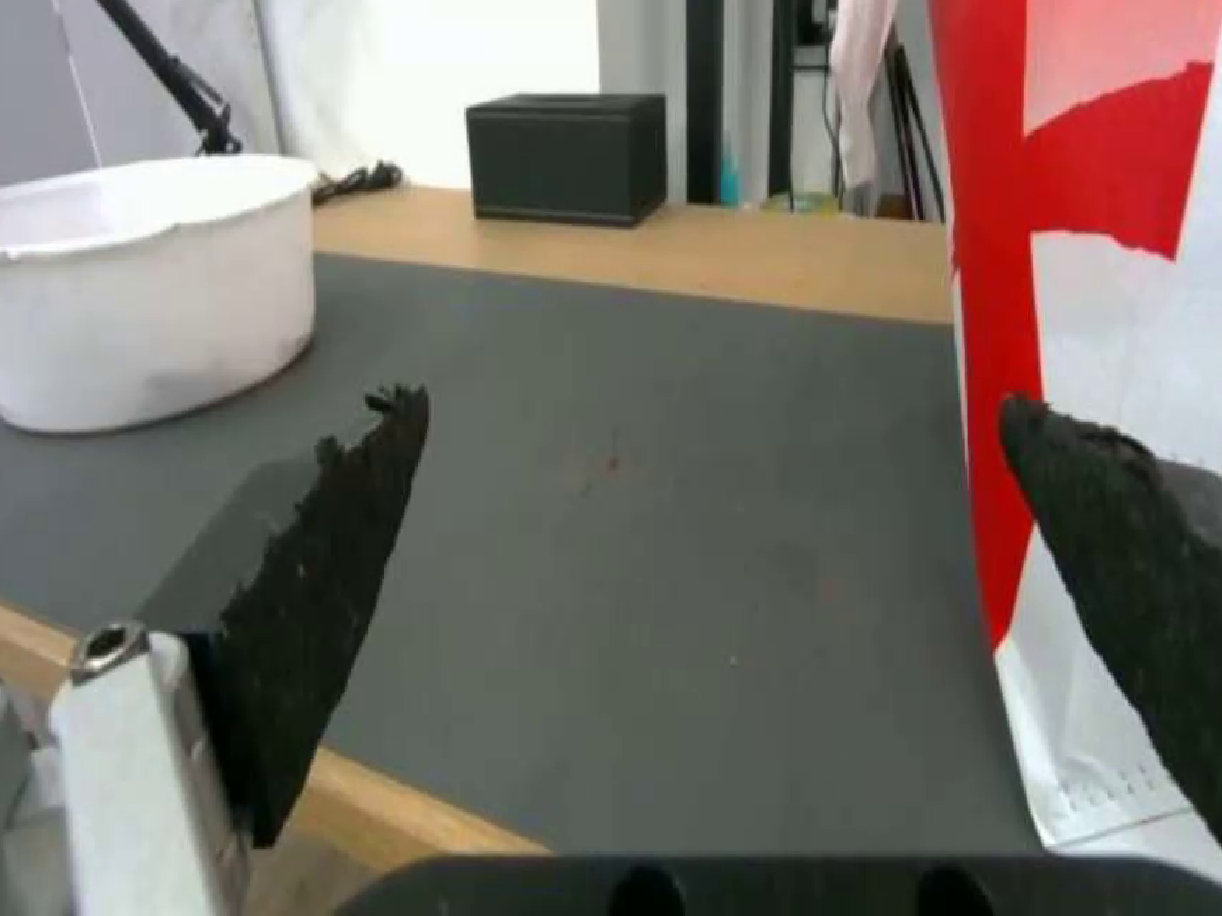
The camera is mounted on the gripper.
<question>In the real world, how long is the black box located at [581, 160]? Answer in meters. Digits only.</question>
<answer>0.226</answer>
